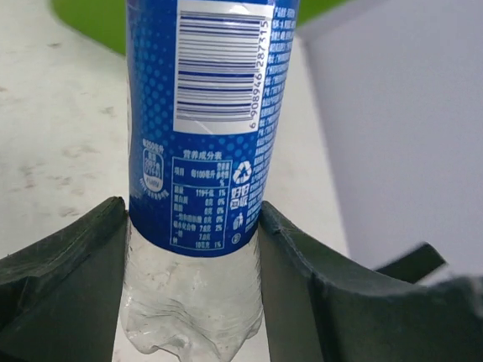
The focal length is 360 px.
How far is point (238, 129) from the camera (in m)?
0.10
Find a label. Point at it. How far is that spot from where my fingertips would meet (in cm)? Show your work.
Where the fingertips would meet: at (190, 206), depth: about 14.9 cm
Label: at (211, 34), depth: about 9.0 cm
Ahead = object depth - fingertip depth = 9.0 - 14.9 = -5.9 cm
Right of the fingertips: about 0.7 cm
Down from the fingertips: about -4.9 cm
Total distance = sqrt(ahead^2 + right^2 + down^2) = sqrt((-5.9)^2 + 0.7^2 + (-4.9)^2) = 7.7 cm
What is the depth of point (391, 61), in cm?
82.7
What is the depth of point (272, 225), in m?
0.11
